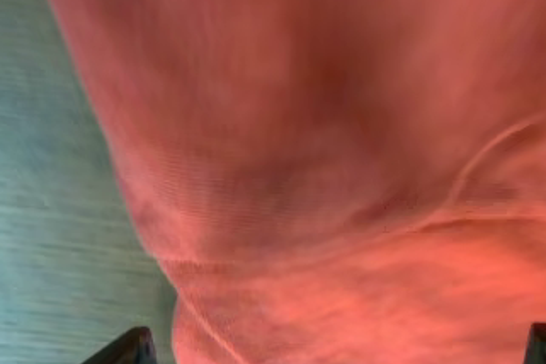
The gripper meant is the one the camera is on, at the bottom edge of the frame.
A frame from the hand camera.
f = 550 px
Camera-to-red fabric at (485,80) range? (Unit: mm)
=> about 111 millimeters
Must the jaws be moved left so they line up with the red fabric at (485,80)? Reply YES or NO.
=> NO
wrist cam: the red fabric at (485,80) above or below the jaws' center line, how far
(Unit: mm)
=> up: 38 millimeters
